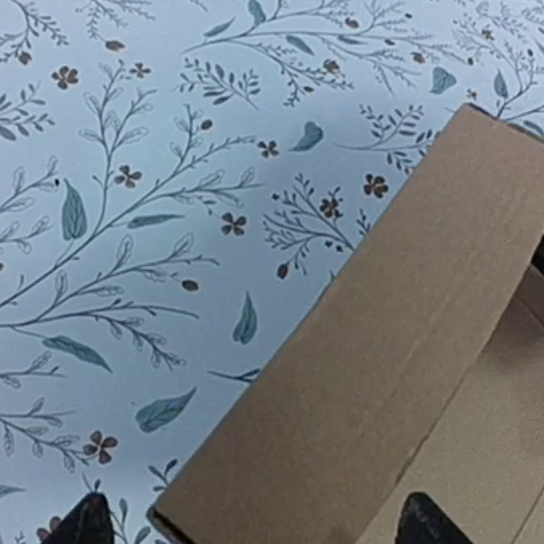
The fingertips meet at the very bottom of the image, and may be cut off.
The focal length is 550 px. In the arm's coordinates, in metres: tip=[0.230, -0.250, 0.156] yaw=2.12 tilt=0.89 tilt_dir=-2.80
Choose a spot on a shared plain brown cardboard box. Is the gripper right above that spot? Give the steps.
Shared plain brown cardboard box: at (432, 374)
Going straight down, the gripper lands at: (216, 511)
Offset right in the image ≈ 0.057 m
Offset up in the image ≈ 0.036 m
Image right, in the arm's axes = (cos(yaw), sin(yaw)) = (cos(2.12), sin(2.12)) = (-0.522, 0.853)
Image up, in the arm's axes = (-sin(yaw), cos(yaw)) = (-0.853, -0.522)
Move = offset right × image right + offset up × image up = 0.057 × (-0.522, 0.853) + 0.036 × (-0.853, -0.522) = (-0.060, 0.030) m
New position = tip + move = (0.230, -0.250) + (-0.060, 0.030) = (0.170, -0.220) m
Distance to move = √((-0.060)² + 0.030²) = 0.067 m
Lined up (within 0.02 m)? 0.067 ≥ 0.02, so no
